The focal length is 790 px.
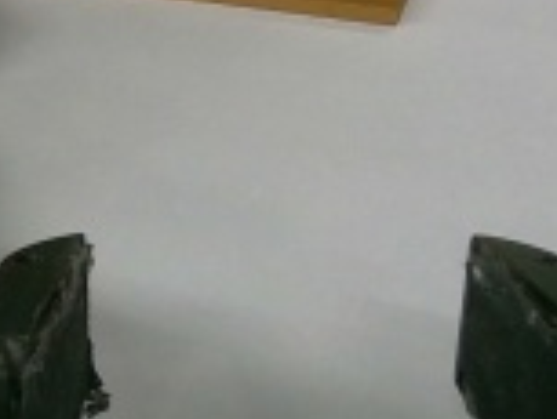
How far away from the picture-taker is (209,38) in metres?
0.21

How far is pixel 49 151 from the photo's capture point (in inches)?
7.12

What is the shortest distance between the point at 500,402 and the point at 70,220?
10.6 centimetres

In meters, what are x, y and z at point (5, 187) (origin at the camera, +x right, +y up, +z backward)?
(-0.062, 0.005, -0.174)

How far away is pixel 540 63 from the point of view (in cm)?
19.1

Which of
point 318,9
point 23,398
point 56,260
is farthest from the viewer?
point 318,9

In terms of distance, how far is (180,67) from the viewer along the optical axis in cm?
19.9

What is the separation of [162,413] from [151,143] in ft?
0.23

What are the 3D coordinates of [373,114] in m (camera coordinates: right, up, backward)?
(0.021, 0.021, -0.183)

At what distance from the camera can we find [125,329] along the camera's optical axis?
14.6cm

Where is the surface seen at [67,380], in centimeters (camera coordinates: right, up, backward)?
(-2.3, -1.9, -8.5)

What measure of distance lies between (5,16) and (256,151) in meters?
0.09

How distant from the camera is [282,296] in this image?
15.0 cm

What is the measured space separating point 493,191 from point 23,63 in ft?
0.40

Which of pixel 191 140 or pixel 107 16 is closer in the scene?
pixel 191 140

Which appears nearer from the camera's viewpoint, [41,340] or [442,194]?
[41,340]

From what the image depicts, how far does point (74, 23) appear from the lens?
0.21 m

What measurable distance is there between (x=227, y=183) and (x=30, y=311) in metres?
0.09

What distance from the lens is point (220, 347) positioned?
0.468ft

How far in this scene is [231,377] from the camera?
0.454 ft

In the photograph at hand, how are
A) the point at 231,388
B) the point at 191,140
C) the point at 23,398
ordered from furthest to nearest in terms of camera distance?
1. the point at 191,140
2. the point at 231,388
3. the point at 23,398

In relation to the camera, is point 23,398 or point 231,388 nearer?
point 23,398
